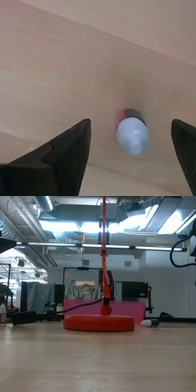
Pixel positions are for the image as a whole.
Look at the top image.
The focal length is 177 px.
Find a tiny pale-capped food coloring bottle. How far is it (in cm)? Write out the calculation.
Location: (132, 132)
Endpoints: (116, 132), (147, 132)
Apparent span = 147 − 116 = 31 px
Physical span ≈ 2.0 cm
Distance from the camera = focal length × physical span ÷ apparent span = 177 × 2.0 ÷ 31 = 11.4 cm
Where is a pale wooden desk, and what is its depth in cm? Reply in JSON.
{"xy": [26, 71], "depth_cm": 12.4}
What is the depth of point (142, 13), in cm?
11.7
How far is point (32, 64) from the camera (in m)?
0.123
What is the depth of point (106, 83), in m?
0.123
